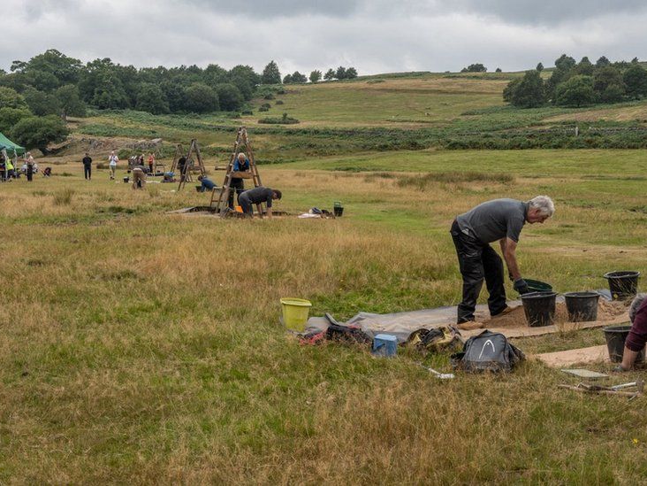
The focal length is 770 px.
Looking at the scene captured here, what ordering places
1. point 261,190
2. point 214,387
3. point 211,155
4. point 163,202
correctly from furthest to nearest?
point 211,155
point 163,202
point 261,190
point 214,387

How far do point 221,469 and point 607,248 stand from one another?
1379cm

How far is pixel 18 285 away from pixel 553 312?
7.38 metres

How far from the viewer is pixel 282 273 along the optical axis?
40.5 ft

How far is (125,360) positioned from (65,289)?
383 cm

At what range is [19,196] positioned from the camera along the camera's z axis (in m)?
25.9

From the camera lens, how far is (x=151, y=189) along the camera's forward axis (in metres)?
31.7

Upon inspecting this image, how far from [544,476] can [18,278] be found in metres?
9.10

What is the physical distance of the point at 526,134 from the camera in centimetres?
7469

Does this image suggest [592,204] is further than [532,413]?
Yes

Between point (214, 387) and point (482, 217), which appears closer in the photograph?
point (214, 387)

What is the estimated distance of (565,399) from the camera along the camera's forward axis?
20.2 feet

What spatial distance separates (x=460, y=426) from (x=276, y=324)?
13.6ft

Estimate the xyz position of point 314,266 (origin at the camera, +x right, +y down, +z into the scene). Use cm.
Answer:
(-15, 38, 1286)

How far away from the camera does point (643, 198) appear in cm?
2720

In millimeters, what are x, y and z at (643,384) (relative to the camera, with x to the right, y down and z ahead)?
(2743, 1211, 6515)

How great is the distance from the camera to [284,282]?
459 inches

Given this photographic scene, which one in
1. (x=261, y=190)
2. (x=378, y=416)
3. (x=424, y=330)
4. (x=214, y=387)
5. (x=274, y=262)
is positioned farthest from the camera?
(x=261, y=190)

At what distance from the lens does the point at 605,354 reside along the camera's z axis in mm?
7900

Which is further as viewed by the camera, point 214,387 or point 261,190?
point 261,190

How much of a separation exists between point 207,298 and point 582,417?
584cm

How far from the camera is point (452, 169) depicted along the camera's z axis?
47095 millimetres

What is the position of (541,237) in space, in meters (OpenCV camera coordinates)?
(5.45, -0.13, 19.11)
